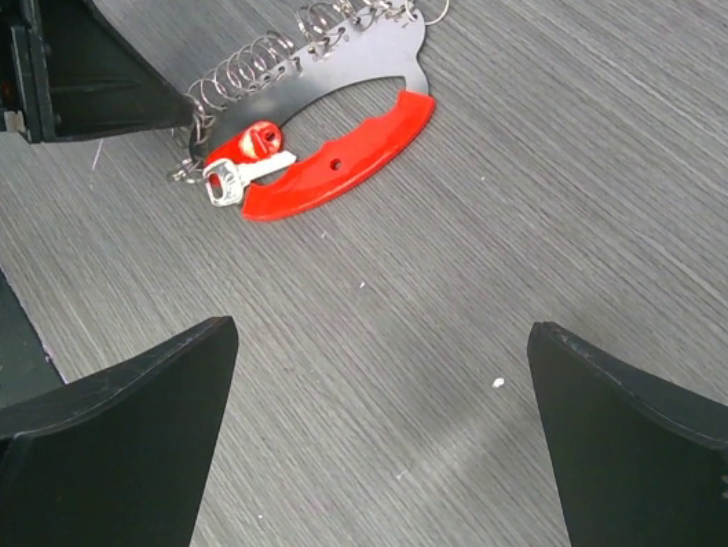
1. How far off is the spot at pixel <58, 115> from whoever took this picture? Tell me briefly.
I'd estimate 9.7 inches.
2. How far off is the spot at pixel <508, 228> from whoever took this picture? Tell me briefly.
I'd estimate 9.8 inches.
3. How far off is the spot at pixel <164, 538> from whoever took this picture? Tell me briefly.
I'd estimate 4.3 inches.
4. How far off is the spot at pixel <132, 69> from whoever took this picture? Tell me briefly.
I'd estimate 10.5 inches.
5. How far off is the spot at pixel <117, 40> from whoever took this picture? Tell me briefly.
I'd estimate 10.0 inches.
